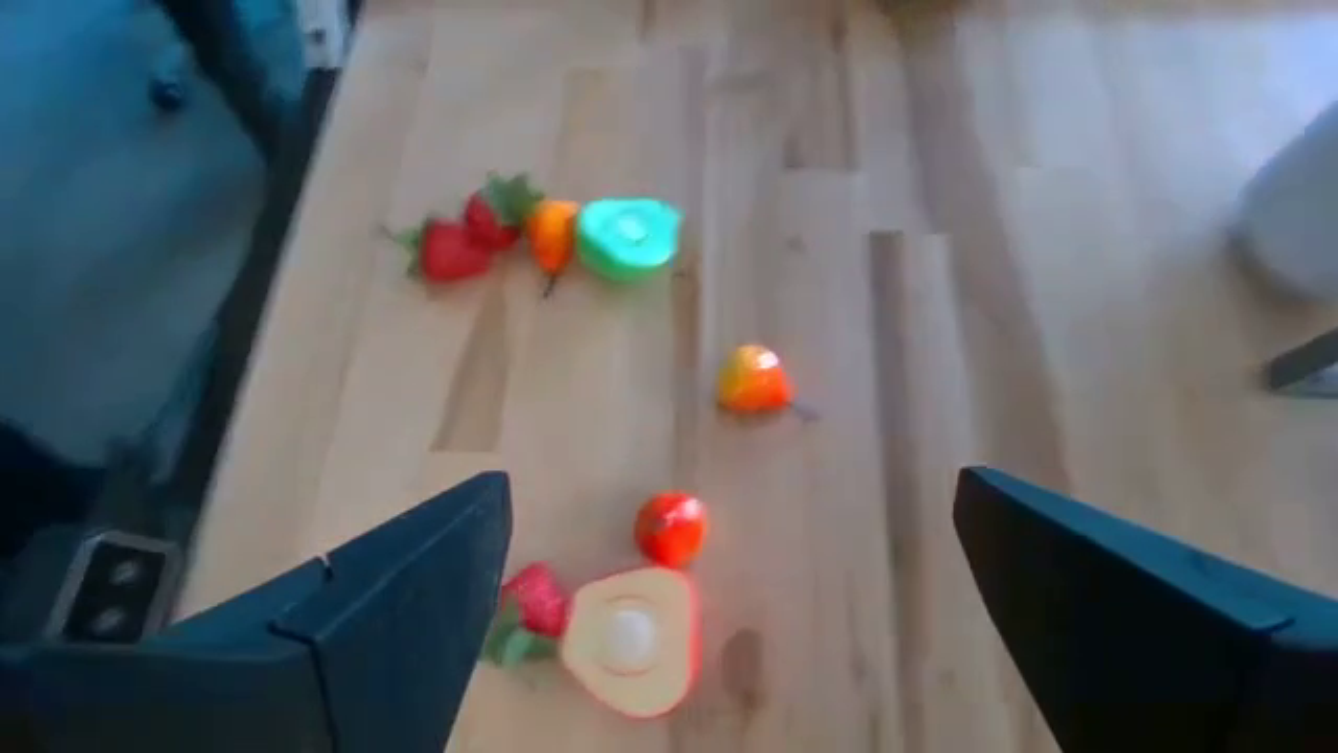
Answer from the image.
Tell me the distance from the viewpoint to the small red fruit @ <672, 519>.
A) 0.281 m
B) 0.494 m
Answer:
A
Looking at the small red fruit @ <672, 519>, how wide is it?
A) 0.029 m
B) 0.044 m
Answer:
A
